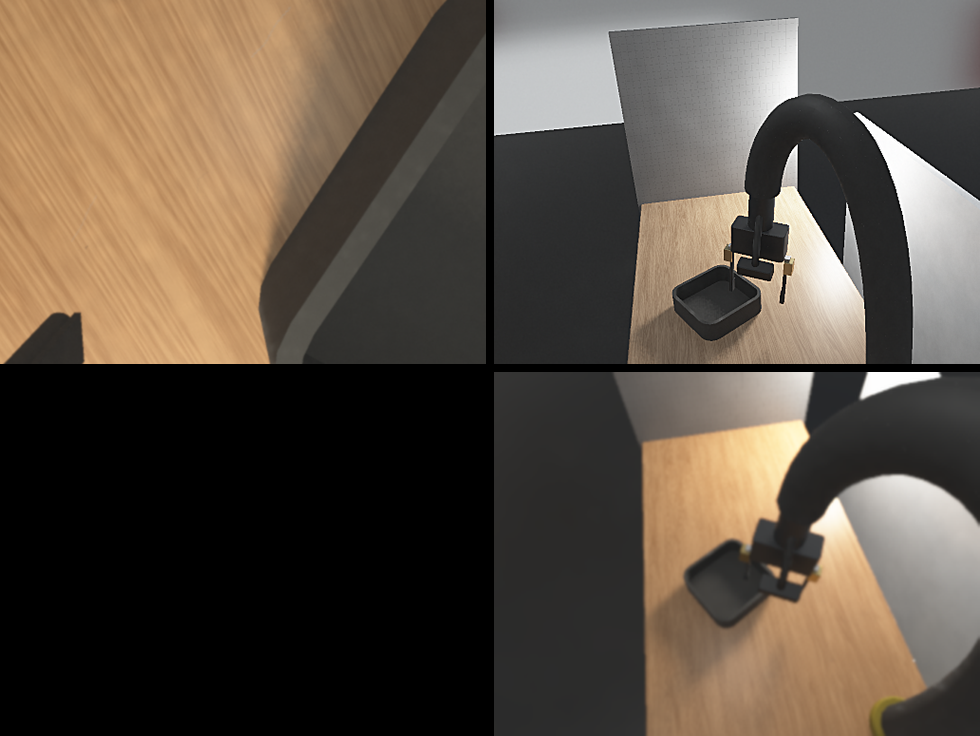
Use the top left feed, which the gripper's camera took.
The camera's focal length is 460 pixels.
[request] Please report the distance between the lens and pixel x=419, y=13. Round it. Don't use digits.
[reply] Fifteen centimetres
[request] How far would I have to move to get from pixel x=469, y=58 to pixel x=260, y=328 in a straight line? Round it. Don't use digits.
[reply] Eleven centimetres
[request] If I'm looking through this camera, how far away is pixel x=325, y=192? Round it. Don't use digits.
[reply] Fifteen centimetres
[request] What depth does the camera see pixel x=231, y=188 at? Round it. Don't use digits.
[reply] Fifteen centimetres
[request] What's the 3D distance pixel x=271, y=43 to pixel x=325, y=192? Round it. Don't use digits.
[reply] Five centimetres
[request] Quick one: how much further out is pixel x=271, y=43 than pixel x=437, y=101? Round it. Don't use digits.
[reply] Four centimetres
